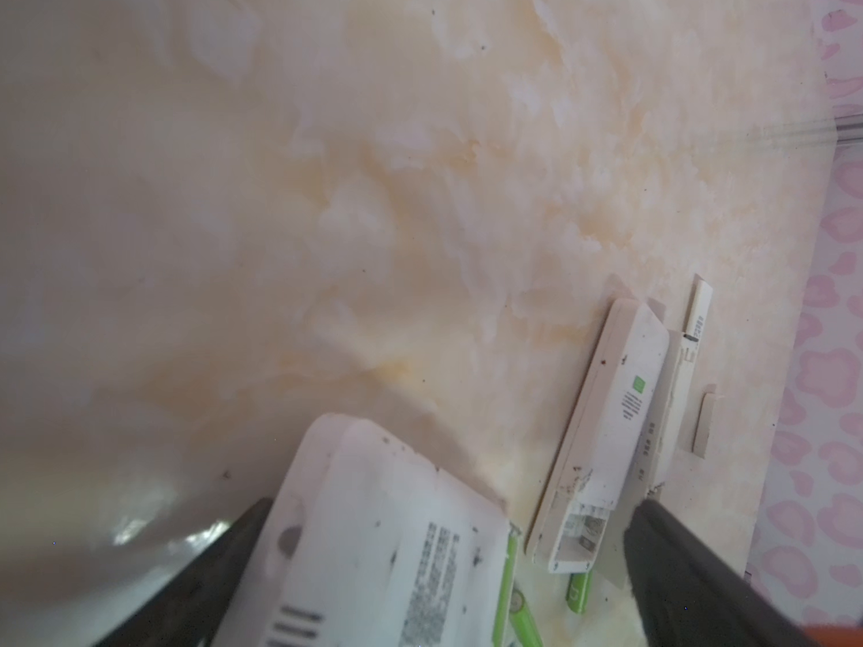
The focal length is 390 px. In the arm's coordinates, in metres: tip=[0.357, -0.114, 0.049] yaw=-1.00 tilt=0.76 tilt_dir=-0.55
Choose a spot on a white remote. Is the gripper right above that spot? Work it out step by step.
White remote: at (381, 523)
Where the gripper would land: (431, 508)
Error right in the image ≈ -0.015 m
Error up in the image ≈ 0.004 m
Image right, in the arm's axes = (cos(yaw), sin(yaw)) = (cos(-1.00), sin(-1.00)) = (0.540, -0.841)
Image up, in the arm's axes = (-sin(yaw), cos(yaw)) = (0.841, 0.540)
Move = error right * image right + error up * image up = -0.015 * (0.540, -0.841) + 0.004 * (0.841, 0.540) = (-0.005, 0.015) m
Target = tip + move = (0.357, -0.114) + (-0.005, 0.015) = (0.352, -0.099) m
Distance to move = sqrt((-0.005)^2 + 0.015^2) = 0.016 m
Lined up (within 0.02 m)? 0.016 < 0.02, so yes
